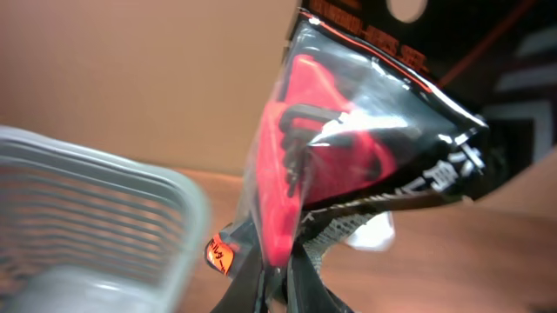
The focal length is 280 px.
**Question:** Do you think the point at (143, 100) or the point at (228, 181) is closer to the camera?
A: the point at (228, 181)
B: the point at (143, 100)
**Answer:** B: the point at (143, 100)

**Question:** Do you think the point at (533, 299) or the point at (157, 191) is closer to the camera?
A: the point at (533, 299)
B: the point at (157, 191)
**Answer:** B: the point at (157, 191)

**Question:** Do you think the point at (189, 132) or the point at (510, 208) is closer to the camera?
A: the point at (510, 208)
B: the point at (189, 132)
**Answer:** B: the point at (189, 132)

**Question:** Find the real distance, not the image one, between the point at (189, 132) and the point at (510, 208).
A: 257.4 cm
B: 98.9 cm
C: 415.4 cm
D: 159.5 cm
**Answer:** B: 98.9 cm

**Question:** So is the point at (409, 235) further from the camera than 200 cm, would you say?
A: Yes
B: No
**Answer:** B: No

